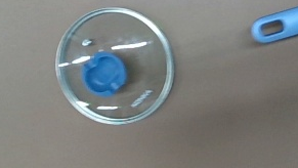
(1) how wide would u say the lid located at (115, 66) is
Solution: 17.4 centimetres.
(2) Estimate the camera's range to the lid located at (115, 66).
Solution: 53.2 centimetres.
